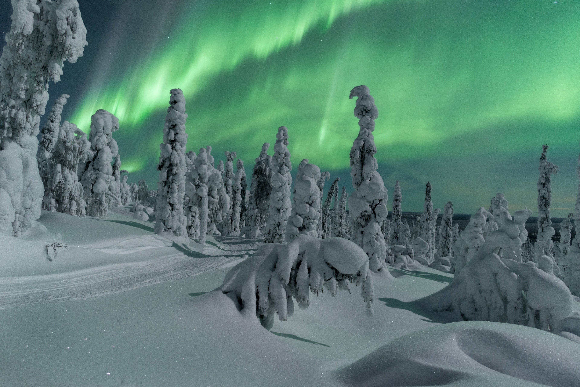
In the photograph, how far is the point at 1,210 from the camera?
9133mm

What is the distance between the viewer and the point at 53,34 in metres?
10.4

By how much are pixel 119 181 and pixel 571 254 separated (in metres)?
41.4

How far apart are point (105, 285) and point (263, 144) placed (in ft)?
90.8

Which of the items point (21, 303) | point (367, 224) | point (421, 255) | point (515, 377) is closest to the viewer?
point (515, 377)

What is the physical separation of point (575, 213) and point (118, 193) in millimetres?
42202

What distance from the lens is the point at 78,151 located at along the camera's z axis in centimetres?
2214

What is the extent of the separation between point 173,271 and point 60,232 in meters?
6.00

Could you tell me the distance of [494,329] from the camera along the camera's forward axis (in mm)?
3361

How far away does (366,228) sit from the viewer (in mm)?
15148

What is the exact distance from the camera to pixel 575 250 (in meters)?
16.9

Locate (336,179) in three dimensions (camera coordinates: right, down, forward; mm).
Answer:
(7777, -2291, 46594)

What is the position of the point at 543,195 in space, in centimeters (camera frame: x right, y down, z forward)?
(2107, 16, 2300)

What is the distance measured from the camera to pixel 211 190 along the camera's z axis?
97.6ft

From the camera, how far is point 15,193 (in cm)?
973

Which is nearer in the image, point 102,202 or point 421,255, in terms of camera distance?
point 102,202

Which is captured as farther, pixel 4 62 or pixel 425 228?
pixel 425 228

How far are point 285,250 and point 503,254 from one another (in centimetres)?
1003

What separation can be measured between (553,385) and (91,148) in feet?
92.7

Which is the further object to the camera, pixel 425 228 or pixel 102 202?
pixel 425 228

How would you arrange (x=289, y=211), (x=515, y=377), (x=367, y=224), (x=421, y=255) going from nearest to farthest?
1. (x=515, y=377)
2. (x=367, y=224)
3. (x=289, y=211)
4. (x=421, y=255)

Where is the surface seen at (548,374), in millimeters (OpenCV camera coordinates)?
(2637, 1844, 2820)

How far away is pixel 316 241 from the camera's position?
5.11m
